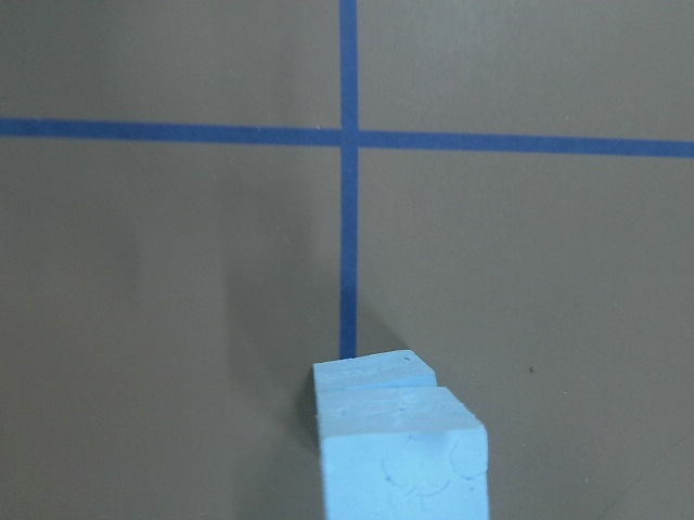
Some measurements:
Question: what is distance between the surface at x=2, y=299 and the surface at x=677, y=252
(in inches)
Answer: Roughly 15.9 inches in a straight line.

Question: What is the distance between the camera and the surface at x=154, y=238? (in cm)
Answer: Somewhere near 28.7 centimetres.

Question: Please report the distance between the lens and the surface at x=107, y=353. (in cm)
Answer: I'd say 28.9 centimetres.

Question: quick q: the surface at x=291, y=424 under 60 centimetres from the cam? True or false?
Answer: true

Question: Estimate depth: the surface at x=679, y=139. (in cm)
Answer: Close to 31.4 centimetres.

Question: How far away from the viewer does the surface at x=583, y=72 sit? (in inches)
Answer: I'd estimate 12.1 inches.

